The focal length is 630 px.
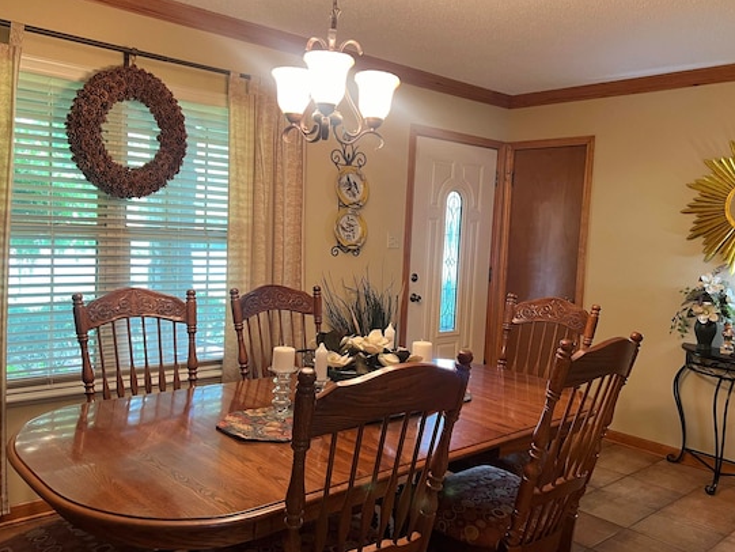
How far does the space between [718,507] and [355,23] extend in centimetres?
318

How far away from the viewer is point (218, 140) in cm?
340

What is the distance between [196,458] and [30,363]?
66.0 inches

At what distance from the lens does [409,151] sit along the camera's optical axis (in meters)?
4.34

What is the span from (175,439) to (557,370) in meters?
1.05

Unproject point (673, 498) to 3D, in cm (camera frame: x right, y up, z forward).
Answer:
(166, -121, 339)

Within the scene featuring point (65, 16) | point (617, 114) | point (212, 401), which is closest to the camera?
point (212, 401)

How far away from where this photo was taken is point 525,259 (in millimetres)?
4850

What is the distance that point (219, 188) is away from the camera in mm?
3439

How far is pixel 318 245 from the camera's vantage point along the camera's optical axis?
388 cm

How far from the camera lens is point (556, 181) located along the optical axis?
470 cm

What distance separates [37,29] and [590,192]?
11.5ft

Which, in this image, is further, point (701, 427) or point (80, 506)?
point (701, 427)

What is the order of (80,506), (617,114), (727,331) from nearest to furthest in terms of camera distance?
(80,506) < (727,331) < (617,114)

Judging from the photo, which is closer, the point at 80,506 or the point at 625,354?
the point at 80,506

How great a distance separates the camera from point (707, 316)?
364 centimetres

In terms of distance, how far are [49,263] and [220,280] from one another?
2.89 feet

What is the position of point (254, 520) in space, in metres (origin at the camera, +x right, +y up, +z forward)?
(-0.24, -0.51, 1.31)

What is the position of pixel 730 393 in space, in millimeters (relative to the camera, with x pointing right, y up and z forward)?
(2167, -703, 3742)

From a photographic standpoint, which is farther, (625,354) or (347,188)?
(347,188)

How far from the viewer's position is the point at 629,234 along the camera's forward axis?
4291 millimetres

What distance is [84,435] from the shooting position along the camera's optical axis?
5.67 feet

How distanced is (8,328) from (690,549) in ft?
10.6
